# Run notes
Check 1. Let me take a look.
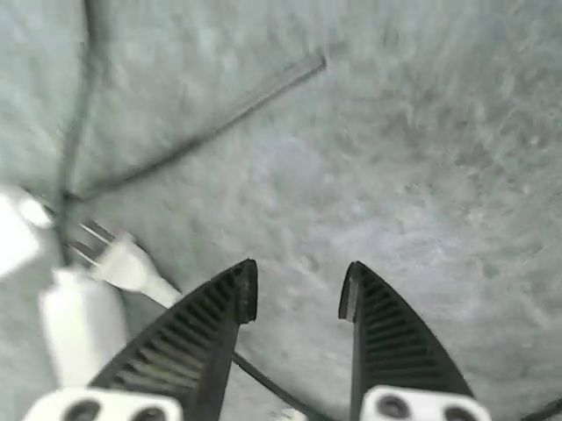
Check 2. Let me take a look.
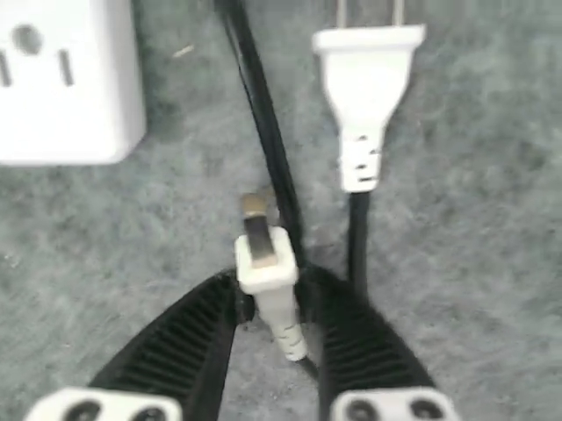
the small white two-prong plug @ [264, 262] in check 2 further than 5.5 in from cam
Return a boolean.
false

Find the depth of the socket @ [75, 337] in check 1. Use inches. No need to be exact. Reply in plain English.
7 in, roughly.

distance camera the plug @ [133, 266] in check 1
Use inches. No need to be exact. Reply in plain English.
The camera is 7 in from the plug @ [133, 266] in check 1.

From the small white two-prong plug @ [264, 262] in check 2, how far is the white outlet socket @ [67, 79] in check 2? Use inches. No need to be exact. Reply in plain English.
roughly 2 in

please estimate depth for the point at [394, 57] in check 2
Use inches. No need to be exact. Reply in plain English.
Depth: 3 in.

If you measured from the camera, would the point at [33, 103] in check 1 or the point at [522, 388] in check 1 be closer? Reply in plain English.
It looks like the point at [33, 103] in check 1 is nearer.

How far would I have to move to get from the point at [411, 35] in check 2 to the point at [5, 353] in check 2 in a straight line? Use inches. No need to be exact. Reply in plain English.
About 6 in.

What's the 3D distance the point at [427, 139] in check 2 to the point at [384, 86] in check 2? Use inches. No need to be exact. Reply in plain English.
Somewhere around 1 in.

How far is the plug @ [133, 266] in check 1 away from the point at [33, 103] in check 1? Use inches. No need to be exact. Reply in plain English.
3 in or so.

